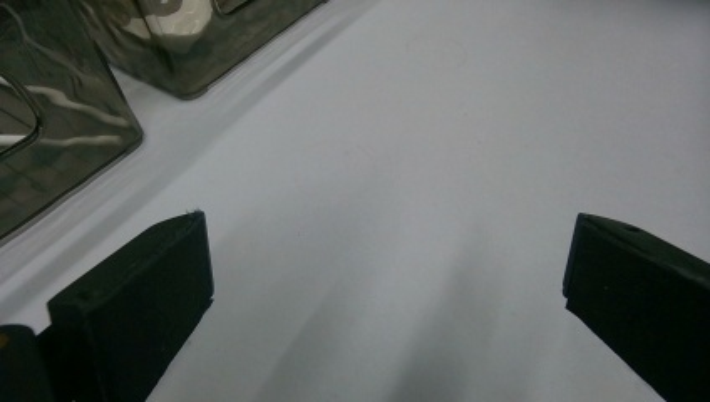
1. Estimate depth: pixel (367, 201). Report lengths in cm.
16.6 cm.
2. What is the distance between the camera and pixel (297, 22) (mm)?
251 mm.
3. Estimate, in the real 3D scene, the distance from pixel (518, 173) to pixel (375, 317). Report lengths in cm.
10.3 cm.
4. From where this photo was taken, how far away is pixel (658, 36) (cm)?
25.9 cm.
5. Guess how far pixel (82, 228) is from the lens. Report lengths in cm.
15.3 cm.
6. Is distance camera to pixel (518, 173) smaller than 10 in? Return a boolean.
True
